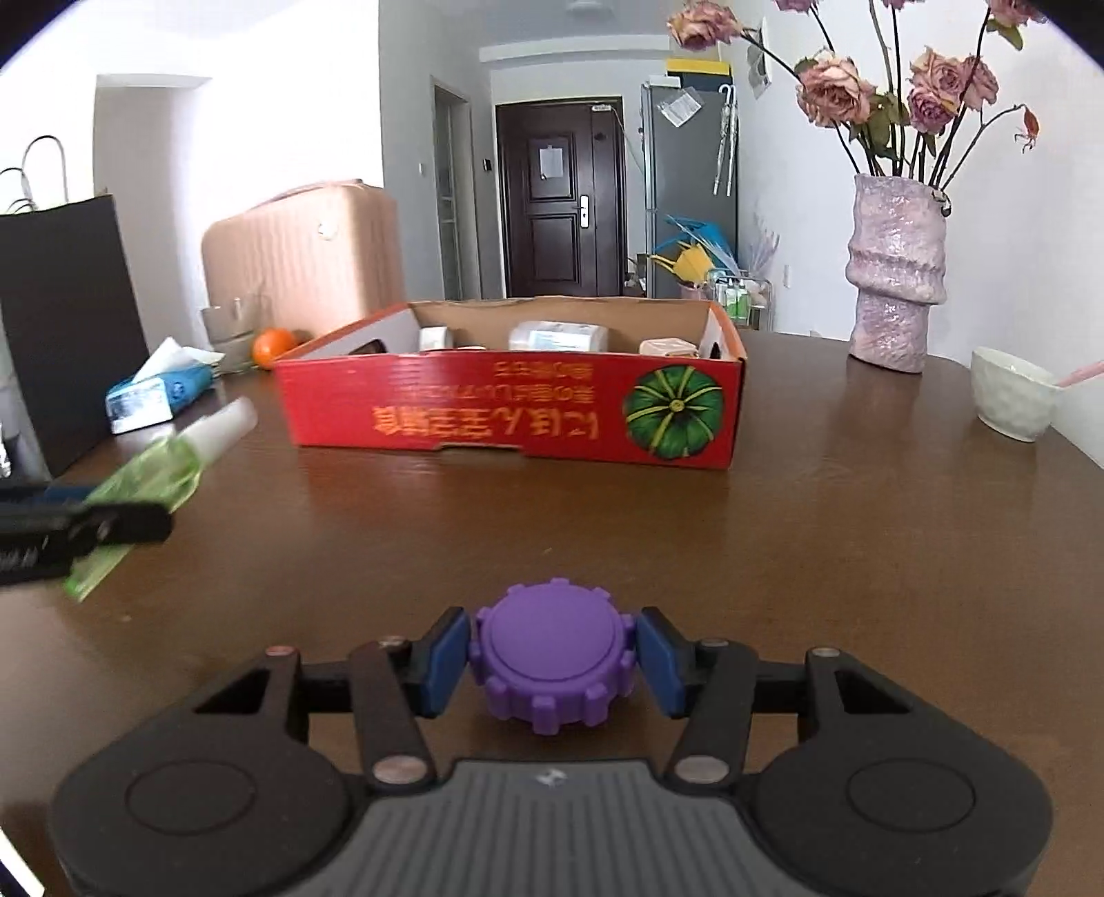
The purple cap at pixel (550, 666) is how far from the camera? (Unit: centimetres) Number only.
12.6

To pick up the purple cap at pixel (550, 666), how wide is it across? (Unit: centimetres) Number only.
4.3

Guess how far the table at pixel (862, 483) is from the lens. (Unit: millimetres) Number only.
286

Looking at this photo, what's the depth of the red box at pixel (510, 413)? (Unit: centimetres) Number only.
31.3

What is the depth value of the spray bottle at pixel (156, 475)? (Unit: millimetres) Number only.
170

